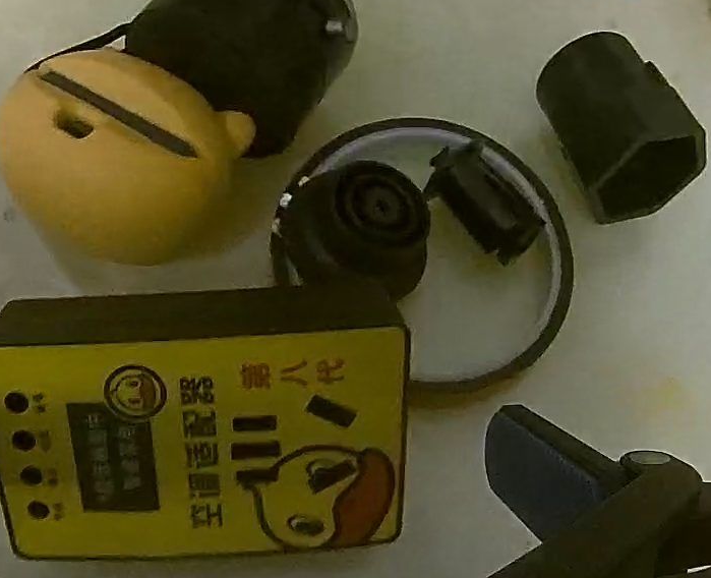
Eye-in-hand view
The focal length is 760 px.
Operator: Camera distance of the yellow box at <194, 441>?
A) 14.7 cm B) 10.1 cm
Robot: A) 14.7 cm
Operator: Camera distance of point <65, 542>?
A) 15.0 cm B) 8.3 cm
Robot: A) 15.0 cm
Operator: Camera distance of point <580, 477>?
A) 10.6 cm B) 20.6 cm
Robot: A) 10.6 cm
Operator: Camera distance of point <329, 304>?
A) 15.4 cm B) 33.3 cm C) 49.1 cm D) 22.7 cm
Robot: A) 15.4 cm
Operator: Camera distance of point <155, 45>?
A) 19.4 cm B) 38.0 cm
Robot: A) 19.4 cm
Operator: Camera distance of point <328, 308>?
A) 8.8 cm B) 26.7 cm C) 5.0 cm D) 15.3 cm
Robot: D) 15.3 cm
Operator: depth of point <43, 42>
A) 99.7 cm B) 49.8 cm C) 199.6 cm D) 24.9 cm
Robot: D) 24.9 cm
Operator: How far off is point <43, 42> from the yellow box at <194, 441>?
A) 9.1 cm B) 4.7 cm C) 17.6 cm D) 34.3 cm
Robot: C) 17.6 cm
